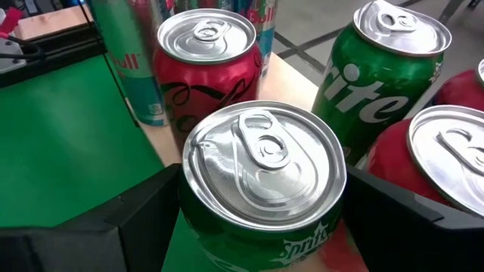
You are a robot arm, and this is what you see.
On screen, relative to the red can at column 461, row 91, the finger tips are lower.
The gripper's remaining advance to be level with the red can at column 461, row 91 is 33 mm.
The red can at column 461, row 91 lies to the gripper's right.
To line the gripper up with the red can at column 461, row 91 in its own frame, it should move 107 mm to the right and 31 mm up.
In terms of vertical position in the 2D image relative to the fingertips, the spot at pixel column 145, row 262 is further down.
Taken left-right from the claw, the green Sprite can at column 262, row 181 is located 3 mm to the left.
